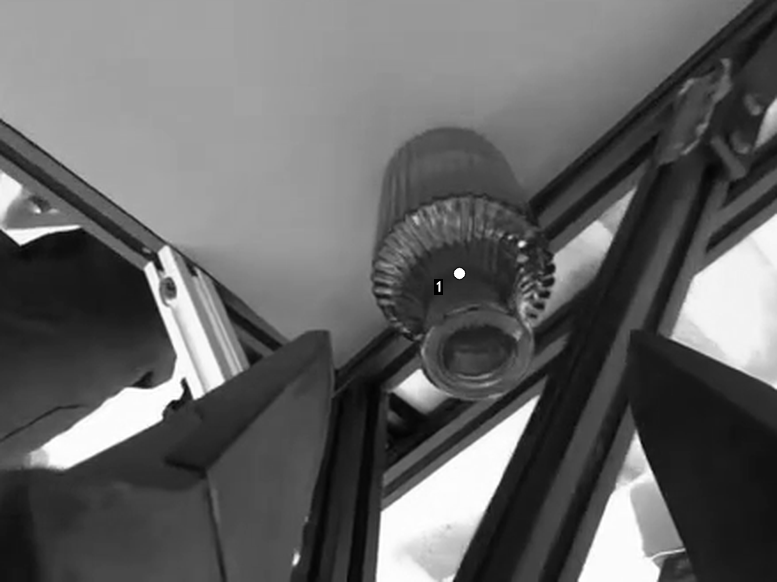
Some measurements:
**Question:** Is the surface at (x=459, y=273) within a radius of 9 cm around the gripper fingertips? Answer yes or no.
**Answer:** yes

